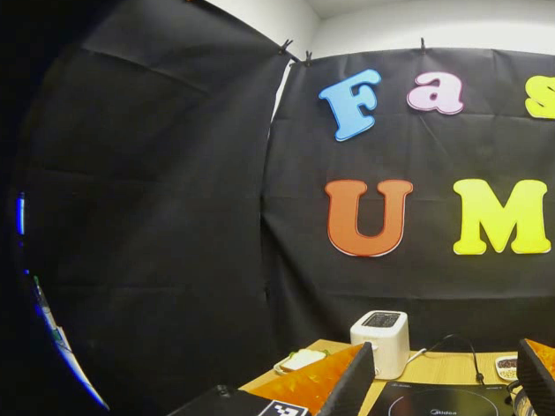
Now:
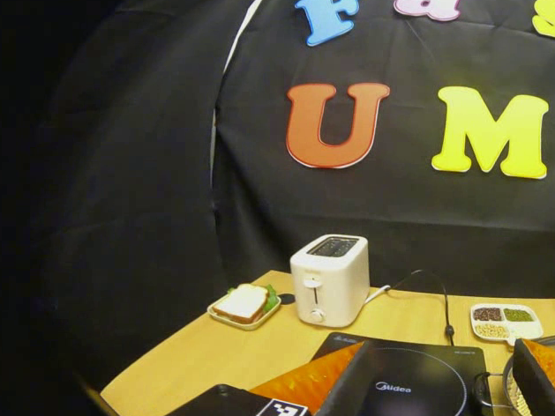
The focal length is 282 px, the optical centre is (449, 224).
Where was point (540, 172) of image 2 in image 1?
[545, 247]
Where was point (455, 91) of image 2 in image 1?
[467, 183]
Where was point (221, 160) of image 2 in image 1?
[268, 245]
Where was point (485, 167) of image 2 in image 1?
[498, 248]
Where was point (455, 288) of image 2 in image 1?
[481, 347]
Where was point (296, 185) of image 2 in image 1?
[339, 270]
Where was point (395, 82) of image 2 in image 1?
[417, 178]
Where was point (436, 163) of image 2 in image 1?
[457, 249]
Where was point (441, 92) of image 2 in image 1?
[456, 186]
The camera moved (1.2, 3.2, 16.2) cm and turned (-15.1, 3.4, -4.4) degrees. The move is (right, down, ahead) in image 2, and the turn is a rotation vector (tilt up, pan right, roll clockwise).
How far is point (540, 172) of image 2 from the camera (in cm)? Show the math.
Match in image 1: (545, 247)
Lens distortion: too large to triangulate
Depth by eye ≈ 79.5 cm
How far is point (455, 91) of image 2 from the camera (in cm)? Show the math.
Match in image 1: (467, 183)
Lens distortion: too large to triangulate
Depth by eye ≈ 73.0 cm
